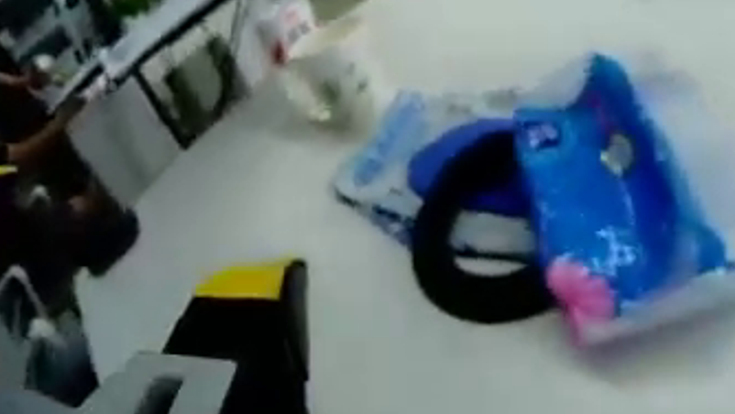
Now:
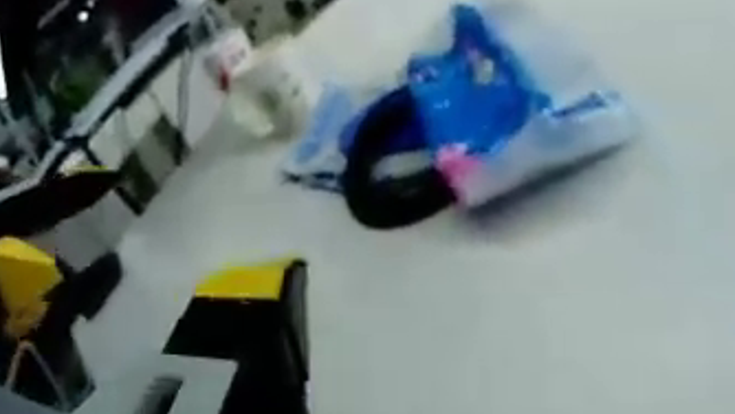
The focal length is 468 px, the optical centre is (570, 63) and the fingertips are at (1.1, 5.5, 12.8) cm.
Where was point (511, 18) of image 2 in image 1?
[663, 94]
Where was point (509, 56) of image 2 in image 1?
[663, 152]
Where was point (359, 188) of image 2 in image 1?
[431, 247]
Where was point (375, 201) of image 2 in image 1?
[446, 272]
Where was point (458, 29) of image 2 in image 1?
[591, 84]
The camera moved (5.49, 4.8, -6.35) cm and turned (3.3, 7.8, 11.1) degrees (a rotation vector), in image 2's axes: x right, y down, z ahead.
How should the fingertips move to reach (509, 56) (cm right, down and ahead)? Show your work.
Match in image 1: (663, 152)
Lens distortion: small
With the camera's turn undone = (663, 152) rotated by (-3.3, -7.8, -11.1) degrees = (617, 165)
Disparity in y = 165 − 56 = 109 px
Pixels from centre = 165 − 63 = 102 px
Depth = (focal length × move down − pixels from centre × move ahead) ÷ disparity = (468 × 4.8 − 102 × (-6.35)) ÷ 109 = (2246.4 − (-647.7)) ÷ 109 = 2894.1 ÷ 109 = 26.6 cm
Right of the camera = (x − centre x) × depth ÷ focal length = (509 − 570) × 26.6 ÷ 468 = -3.5 cm
Down from the camera = (y − centre y) × depth ÷ focal length = (56 − 63) × 26.6 ÷ 468 = -0.4 cm
Offset = (right, down, depth) − fingertips = (-3.5, -0.4, 26.6) − (1.1, 5.5, 12.8) = (-4.6, -5.9, 13.8) cm
Between the fingers? no
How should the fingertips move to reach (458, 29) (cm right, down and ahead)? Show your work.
Match in image 1: (591, 84)
Lens distortion: small
With the camera's turn undone = (591, 84) rotated by (-3.3, -7.8, -11.1) degrees = (534, 113)
Disparity in y = 113 − 29 = 84 px
Pixels from centre = 113 − 63 = 50 px
Depth = (focal length × move down − pixels from centre × move ahead) ÷ disparity = (468 × 4.8 − 50 × (-6.35)) ÷ 84 = (2246.4 − (-317.5)) ÷ 84 = 2563.9 ÷ 84 = 30.5 cm
Right of the camera = (x − centre x) × depth ÷ focal length = (458 − 570) × 30.5 ÷ 468 = -7.3 cm
Down from the camera = (y − centre y) × depth ÷ focal length = (29 − 63) × 30.5 ÷ 468 = -2.2 cm
Offset = (right, down, depth) − fingertips = (-7.3, -2.2, 30.5) − (1.1, 5.5, 12.8) = (-8.4, -7.7, 17.7) cm
Between the fingers? no
